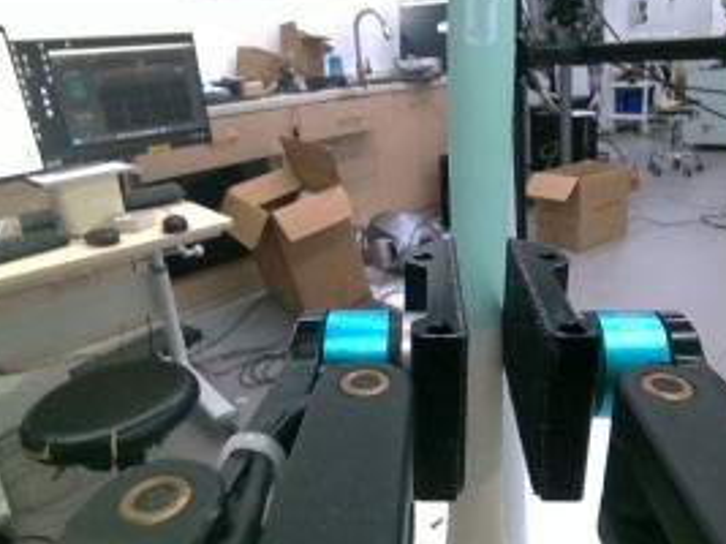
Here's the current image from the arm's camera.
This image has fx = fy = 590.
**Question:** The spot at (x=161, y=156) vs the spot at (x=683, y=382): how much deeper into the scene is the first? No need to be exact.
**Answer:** 2.3 meters, approximately.

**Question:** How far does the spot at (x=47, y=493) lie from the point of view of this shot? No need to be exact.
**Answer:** Close to 1.6 meters.

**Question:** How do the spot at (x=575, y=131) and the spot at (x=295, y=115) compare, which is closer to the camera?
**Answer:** Closer: the spot at (x=295, y=115)

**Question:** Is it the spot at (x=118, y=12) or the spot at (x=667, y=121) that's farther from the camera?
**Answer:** The farther one is the spot at (x=667, y=121).

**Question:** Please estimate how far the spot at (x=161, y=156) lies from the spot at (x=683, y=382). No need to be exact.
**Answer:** approx 2.5 meters

